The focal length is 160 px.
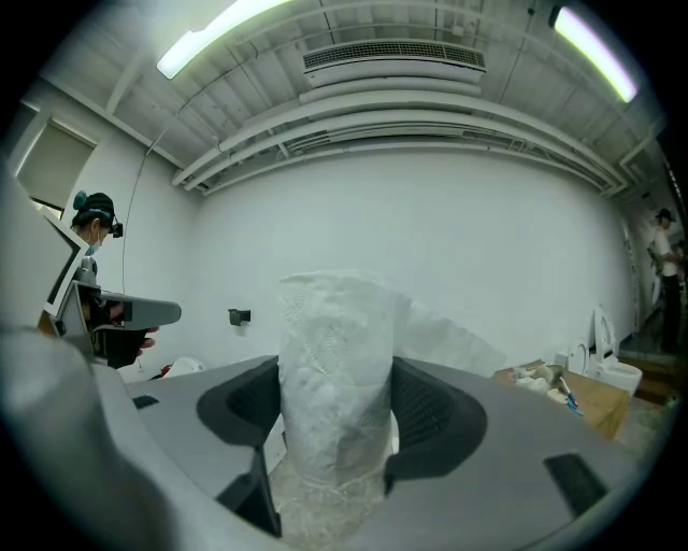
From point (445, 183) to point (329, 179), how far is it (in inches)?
38.15

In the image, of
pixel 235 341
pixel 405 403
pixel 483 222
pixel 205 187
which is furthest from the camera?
pixel 205 187

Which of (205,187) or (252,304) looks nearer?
(252,304)

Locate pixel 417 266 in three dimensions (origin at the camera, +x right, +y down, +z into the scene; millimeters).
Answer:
(500, -61, 1036)

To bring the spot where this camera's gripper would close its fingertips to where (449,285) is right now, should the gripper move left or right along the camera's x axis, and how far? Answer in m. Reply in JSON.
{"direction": "right", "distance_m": 0.721}

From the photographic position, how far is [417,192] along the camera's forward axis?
1.114m

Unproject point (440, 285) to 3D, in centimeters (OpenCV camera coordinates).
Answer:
(64.5, 6.9, 98.8)

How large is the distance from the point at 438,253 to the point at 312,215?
990 millimetres

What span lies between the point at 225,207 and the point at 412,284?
6.653ft

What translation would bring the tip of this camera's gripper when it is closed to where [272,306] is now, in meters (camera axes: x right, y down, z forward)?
(-0.550, 0.189, 1.099)

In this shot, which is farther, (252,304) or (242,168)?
(242,168)

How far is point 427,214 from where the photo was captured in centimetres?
107.5

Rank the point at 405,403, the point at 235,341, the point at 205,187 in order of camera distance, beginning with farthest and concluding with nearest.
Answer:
the point at 205,187, the point at 235,341, the point at 405,403

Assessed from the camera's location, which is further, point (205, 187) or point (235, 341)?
point (205, 187)

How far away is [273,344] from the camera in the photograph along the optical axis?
3.799ft

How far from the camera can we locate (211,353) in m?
1.270

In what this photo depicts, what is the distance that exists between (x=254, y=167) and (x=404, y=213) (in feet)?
5.660

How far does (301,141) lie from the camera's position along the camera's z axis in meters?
1.191

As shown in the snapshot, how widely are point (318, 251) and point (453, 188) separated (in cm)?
118.4

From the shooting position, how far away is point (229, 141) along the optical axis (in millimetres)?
950

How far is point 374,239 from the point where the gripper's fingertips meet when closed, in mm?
1085

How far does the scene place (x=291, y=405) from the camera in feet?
0.278

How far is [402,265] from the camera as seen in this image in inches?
41.59

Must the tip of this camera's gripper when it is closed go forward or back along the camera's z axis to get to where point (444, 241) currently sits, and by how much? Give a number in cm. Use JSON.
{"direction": "forward", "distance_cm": 91.7}

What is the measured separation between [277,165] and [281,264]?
100.1 cm

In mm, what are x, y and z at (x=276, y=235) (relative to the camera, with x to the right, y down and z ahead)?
(-562, -341, 1294)

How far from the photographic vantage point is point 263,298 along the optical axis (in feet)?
4.039
